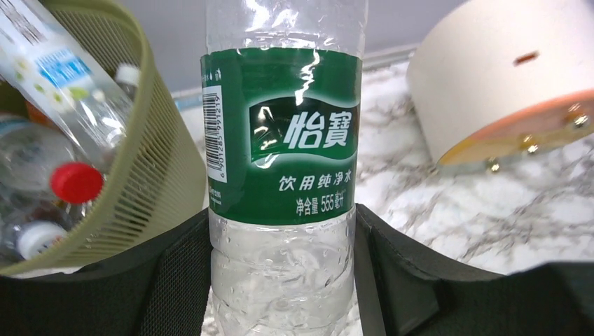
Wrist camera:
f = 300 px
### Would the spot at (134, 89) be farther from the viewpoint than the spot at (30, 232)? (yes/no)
yes

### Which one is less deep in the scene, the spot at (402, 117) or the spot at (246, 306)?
the spot at (246, 306)

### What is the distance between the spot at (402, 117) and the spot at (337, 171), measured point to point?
516 mm

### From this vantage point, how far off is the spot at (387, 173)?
543 mm

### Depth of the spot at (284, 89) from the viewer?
94 mm

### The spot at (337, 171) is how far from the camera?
110 mm

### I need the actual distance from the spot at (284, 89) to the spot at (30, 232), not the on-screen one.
269 mm

